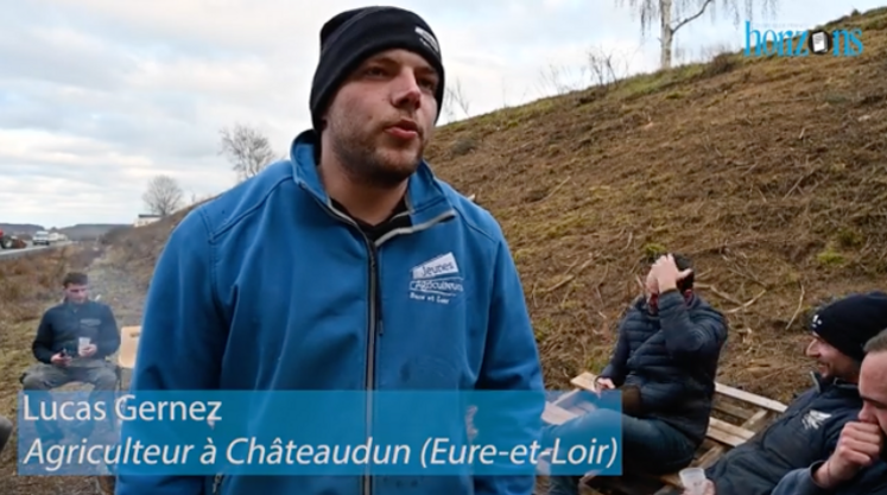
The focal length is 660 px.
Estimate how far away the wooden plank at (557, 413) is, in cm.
359.4
